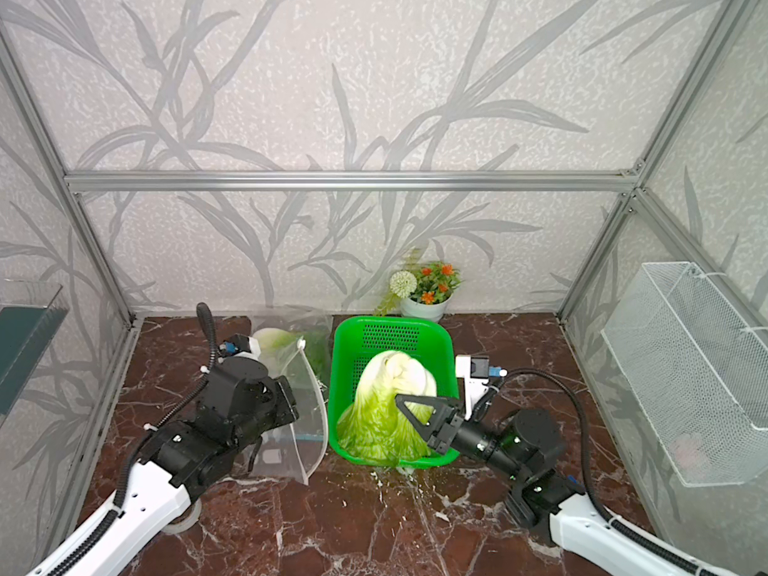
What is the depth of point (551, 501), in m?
0.591
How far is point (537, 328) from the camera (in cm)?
120.8
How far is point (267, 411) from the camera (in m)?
0.637
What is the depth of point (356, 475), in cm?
94.0
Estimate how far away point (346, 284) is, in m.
1.205
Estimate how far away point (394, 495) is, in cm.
91.0
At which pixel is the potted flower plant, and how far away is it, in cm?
(424, 293), 110.2 cm
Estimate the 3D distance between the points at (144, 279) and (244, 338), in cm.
63.8
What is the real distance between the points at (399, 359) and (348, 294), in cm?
55.7
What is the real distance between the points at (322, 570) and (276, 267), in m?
0.705
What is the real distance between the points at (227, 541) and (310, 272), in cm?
65.5
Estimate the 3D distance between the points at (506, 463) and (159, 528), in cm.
45.3
